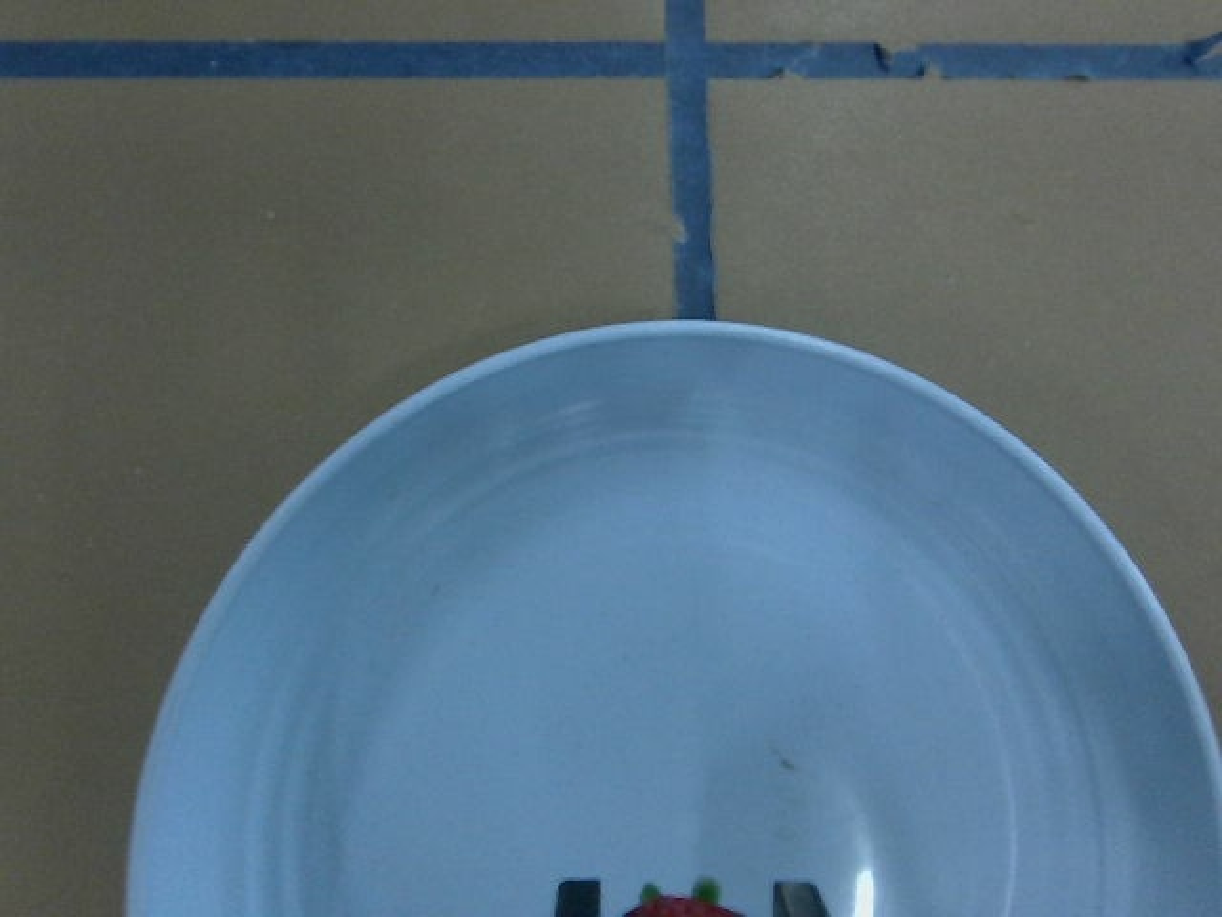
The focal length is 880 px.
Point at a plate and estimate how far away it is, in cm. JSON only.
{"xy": [669, 612], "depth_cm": 19.0}
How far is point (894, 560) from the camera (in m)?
0.19
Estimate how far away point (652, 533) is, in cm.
19.2
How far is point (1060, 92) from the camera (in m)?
0.22
